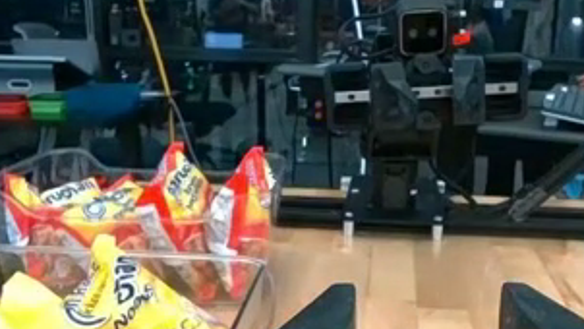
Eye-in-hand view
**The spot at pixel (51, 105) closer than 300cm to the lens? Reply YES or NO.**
YES

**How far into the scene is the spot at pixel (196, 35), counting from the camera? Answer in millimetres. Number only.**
3427

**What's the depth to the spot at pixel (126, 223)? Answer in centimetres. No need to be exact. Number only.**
55

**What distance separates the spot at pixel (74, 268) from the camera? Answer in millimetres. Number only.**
540

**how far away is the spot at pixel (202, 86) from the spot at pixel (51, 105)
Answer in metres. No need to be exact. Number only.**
1.52

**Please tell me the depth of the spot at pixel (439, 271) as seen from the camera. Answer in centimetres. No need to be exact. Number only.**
63

